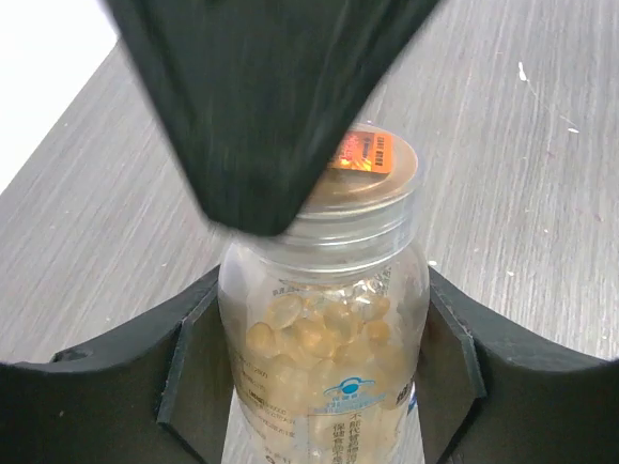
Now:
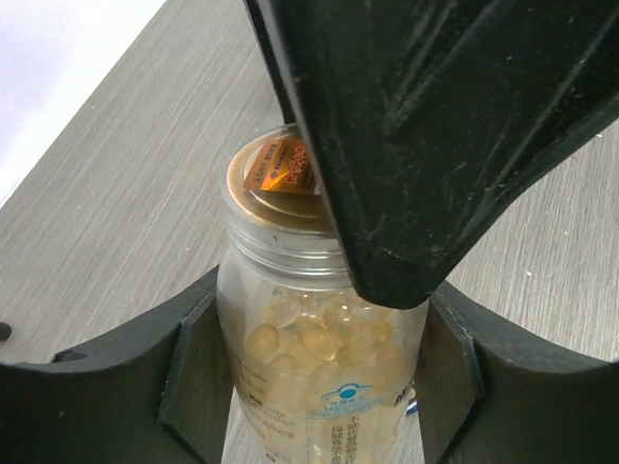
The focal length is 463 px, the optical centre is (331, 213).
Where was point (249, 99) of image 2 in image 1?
hidden
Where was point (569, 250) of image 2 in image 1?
[550, 248]
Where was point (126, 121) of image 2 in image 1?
[100, 137]
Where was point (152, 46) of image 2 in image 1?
[125, 61]
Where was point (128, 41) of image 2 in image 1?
[101, 56]
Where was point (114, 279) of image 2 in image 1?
[90, 299]
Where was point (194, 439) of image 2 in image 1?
on the gripper
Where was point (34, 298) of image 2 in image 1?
[7, 323]
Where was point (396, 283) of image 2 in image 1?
moved
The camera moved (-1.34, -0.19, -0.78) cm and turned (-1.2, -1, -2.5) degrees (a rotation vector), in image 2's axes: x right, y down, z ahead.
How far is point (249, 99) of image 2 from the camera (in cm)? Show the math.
Match in image 1: hidden, so can't triangulate
Depth: about 54.8 cm
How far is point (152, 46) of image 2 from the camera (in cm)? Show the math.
Match in image 1: (125, 61)
Lens distortion: small
With the camera's turn undone = (125, 61) rotated by (1.2, 1, 2.5) degrees = (140, 43)
Parallax in x = 140 - 152 = -12 px
Pixels from centre = 140 - 331 = -191 px
Depth = (focal length * move right - pixels from centre * move ahead) / parallax = (463 * (-1.34) - (-191) * (-0.78)) / (-12) = (-620.42 - 148.98) / (-12) = -769.4 / (-12) = 64.1 cm
